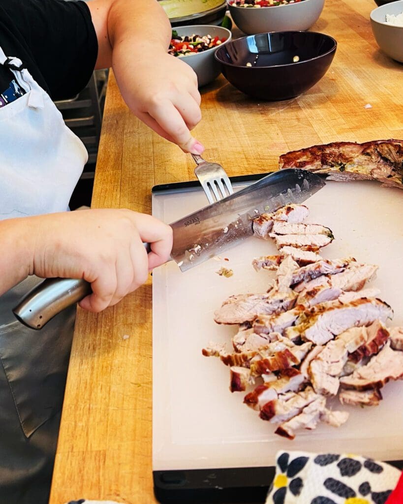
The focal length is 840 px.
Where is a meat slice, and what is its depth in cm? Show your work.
Location: (337, 318)
Edge pixels: (284, 332), (388, 306)
Size in the image = √((388 − 284)² + (332 − 306)²) = 107 px
Actual size ≈ 9.1 cm
Distance from the camera = focal length × actual size ÷ size in the image = 840 × 9.1 ÷ 107 = 71.4 cm
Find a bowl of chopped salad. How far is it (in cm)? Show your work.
Location: (199, 48)
Edge pixels: (188, 26), (214, 78)
Size in the image = √((214 − 188)² + (78 − 26)²) = 58 px
Actual size ≈ 8.2 cm
Distance from the camera = focal length × actual size ÷ size in the image = 840 × 8.2 ÷ 58 = 118.8 cm
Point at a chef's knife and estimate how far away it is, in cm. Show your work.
Location: (189, 237)
Edge pixels: (17, 318), (317, 176)
Size in the image = √((317 − 17)² + (318 − 176)²) = 332 px
Actual size ≈ 32.8 cm
Distance from the camera = focal length × actual size ÷ size in the image = 840 × 32.8 ÷ 332 = 83.0 cm
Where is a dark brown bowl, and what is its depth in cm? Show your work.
Location: (277, 62)
Edge pixels: (221, 69), (333, 56)
Size in the image = √((333 − 221)² + (69 − 56)²) = 113 px
Actual size ≈ 14.8 cm
Distance from the camera = focal length × actual size ÷ size in the image = 840 × 14.8 ÷ 113 = 110.0 cm
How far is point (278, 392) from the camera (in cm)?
66.8
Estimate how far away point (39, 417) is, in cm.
86.2
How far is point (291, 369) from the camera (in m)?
0.675
